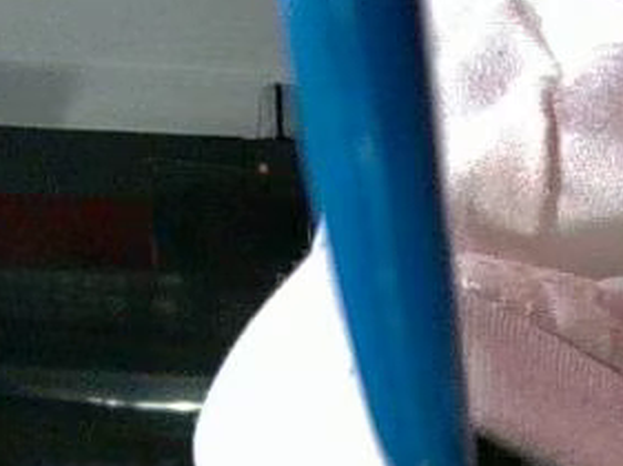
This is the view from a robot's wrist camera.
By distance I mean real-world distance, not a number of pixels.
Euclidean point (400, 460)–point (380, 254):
15 mm
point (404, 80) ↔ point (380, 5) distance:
4 mm
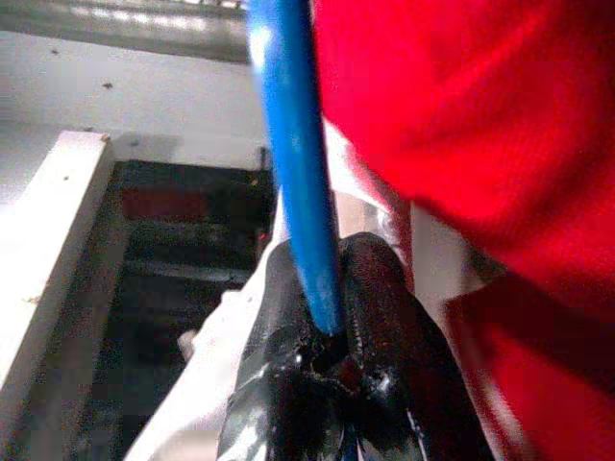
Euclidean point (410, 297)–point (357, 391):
20 mm
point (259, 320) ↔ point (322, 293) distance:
15 mm
